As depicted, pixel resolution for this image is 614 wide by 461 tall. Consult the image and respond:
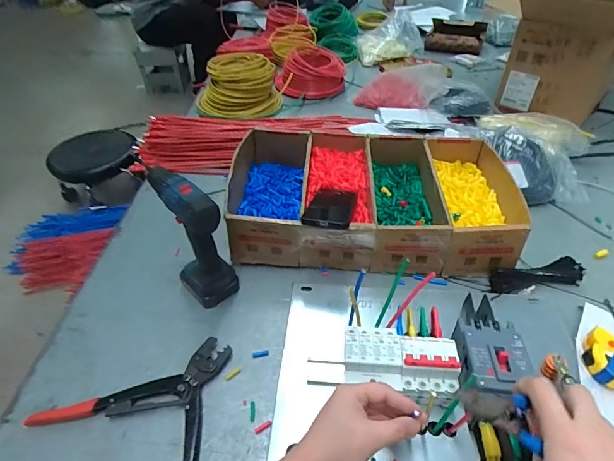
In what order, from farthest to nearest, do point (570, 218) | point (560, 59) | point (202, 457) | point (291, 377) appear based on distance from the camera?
1. point (560, 59)
2. point (570, 218)
3. point (291, 377)
4. point (202, 457)

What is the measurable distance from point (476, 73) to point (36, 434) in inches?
64.85

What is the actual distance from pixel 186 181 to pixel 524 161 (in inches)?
29.57

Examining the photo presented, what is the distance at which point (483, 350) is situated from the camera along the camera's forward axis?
492mm

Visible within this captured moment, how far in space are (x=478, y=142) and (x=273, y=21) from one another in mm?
1286

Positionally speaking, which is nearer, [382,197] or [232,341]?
[232,341]

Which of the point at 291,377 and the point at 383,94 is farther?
the point at 383,94

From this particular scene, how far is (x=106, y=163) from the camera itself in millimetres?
1433

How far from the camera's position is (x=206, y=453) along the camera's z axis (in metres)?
0.474

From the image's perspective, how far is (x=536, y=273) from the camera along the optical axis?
2.273ft

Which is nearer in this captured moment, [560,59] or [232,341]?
[232,341]

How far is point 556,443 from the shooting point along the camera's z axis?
1.001 ft

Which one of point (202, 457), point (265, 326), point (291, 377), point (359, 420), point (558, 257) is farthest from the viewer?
point (558, 257)

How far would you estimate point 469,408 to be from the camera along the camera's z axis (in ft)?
1.082

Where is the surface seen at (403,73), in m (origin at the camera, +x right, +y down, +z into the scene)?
(0.305, -0.496, 1.208)

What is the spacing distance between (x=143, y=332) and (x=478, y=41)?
5.600 feet

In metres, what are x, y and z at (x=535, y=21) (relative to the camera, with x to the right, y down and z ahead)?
(0.612, -0.561, 1.024)

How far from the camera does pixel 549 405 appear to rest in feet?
1.072

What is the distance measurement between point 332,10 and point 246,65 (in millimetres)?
849

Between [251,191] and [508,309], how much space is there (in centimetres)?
52.9

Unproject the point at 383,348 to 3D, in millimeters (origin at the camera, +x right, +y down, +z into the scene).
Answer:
(99, 152, 492)

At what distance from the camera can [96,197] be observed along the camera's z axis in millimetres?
1454

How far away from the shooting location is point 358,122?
1118mm
